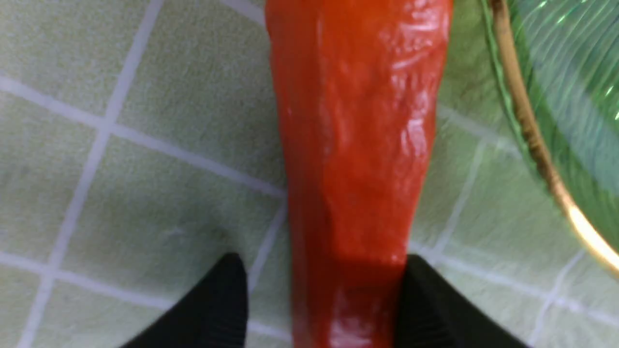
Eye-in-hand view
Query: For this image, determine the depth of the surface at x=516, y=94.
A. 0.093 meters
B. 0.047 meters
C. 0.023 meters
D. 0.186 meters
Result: A. 0.093 meters
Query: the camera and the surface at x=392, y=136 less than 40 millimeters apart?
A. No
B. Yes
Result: A. No
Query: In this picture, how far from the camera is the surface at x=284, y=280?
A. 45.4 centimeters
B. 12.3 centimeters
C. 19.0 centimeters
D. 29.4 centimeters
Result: B. 12.3 centimeters
